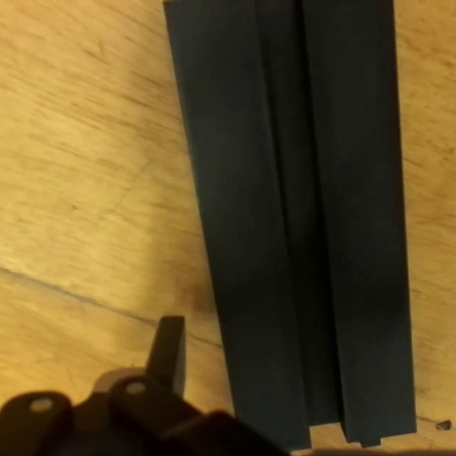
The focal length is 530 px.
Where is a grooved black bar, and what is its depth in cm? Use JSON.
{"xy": [349, 29], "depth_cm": 14.7}
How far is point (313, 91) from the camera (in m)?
0.153
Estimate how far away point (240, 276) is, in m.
0.173
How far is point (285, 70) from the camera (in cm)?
15.8
